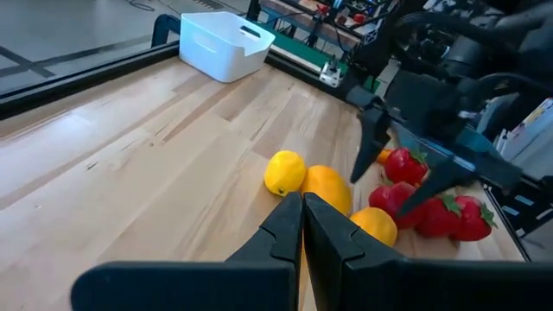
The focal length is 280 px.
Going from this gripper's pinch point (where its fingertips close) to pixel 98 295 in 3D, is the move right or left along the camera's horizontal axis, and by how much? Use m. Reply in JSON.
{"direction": "left", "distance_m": 0.033}

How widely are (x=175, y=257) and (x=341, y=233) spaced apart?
221 mm

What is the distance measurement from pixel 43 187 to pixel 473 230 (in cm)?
52.3

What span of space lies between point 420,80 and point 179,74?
0.42 m

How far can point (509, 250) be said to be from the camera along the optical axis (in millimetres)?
467

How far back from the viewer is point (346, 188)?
349 mm

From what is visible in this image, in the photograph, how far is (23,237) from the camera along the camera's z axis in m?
0.22

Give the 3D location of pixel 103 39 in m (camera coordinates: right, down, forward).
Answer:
(-1.470, -0.996, 2.326)

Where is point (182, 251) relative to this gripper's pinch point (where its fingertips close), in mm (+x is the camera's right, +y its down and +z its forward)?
(-98, 68, 148)

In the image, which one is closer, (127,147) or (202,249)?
(202,249)

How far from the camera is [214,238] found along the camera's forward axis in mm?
280

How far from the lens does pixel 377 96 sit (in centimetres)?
30.6

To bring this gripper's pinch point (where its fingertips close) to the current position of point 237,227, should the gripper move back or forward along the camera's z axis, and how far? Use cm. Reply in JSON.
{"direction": "forward", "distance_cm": 19.0}

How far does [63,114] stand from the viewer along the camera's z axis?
329 millimetres

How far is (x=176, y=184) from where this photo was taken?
31.4 centimetres

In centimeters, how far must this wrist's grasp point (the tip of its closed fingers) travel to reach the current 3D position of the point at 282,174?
22.6

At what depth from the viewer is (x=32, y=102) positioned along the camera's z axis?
32.0 cm

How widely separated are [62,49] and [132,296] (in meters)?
2.61

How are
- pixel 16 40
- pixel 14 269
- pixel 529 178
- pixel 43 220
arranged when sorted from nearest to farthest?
pixel 14 269, pixel 43 220, pixel 529 178, pixel 16 40

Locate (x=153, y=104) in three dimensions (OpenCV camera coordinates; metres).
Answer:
(-0.184, -0.079, 0.411)

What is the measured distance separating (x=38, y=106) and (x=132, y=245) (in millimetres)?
220

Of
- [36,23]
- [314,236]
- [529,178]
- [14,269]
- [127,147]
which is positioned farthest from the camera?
[36,23]

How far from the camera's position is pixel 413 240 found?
0.39m

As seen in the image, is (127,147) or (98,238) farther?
(127,147)

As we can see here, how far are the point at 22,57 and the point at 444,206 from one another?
95.23 inches

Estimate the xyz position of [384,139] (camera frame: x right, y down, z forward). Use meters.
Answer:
(0.123, -0.021, 0.324)
